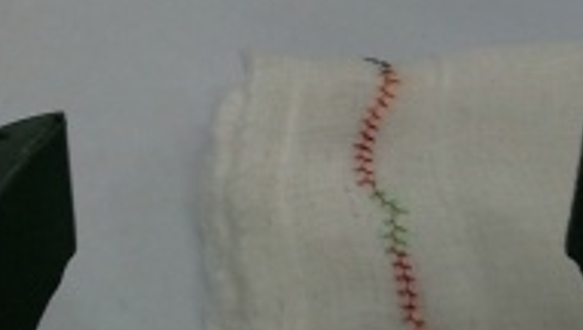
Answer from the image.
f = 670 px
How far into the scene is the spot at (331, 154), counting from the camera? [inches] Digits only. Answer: 5.8
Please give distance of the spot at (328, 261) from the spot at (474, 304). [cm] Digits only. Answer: 2.9
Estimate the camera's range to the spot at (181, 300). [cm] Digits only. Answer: 13.5
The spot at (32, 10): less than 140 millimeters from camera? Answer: no
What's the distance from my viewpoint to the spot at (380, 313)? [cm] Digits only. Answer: 12.9
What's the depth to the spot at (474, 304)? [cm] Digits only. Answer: 13.0
